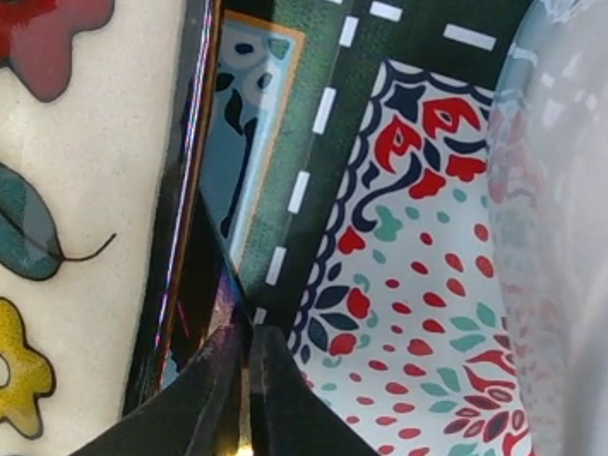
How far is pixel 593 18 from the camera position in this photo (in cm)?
11.8

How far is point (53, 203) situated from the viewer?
0.14 m

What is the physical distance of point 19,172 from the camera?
13.6 centimetres

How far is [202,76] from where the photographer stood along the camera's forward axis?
0.12 metres

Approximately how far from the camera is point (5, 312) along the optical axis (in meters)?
0.15

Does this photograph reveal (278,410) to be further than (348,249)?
No

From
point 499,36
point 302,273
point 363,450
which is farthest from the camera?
point 302,273

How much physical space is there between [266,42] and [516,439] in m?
0.09

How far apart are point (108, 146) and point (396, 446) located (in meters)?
0.09

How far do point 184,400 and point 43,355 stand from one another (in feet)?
0.20

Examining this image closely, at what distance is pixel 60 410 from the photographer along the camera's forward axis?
150 millimetres

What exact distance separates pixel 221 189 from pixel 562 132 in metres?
0.06

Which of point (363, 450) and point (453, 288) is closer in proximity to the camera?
point (363, 450)

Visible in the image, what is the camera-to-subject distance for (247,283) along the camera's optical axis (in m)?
0.15

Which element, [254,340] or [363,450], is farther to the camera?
[254,340]

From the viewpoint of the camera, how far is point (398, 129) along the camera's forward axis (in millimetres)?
132

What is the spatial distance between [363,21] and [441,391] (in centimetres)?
7.4

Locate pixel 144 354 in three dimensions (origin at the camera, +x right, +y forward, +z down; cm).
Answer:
(-3.1, 14.2, 2.5)

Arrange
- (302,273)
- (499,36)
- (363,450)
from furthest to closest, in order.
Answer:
(302,273), (499,36), (363,450)

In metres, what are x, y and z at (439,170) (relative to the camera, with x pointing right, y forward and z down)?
(0.024, 0.133, -0.010)

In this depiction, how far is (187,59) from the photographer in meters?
0.12

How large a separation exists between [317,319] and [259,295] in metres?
0.01

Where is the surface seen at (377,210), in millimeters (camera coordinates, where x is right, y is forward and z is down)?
(14, 138, -3)
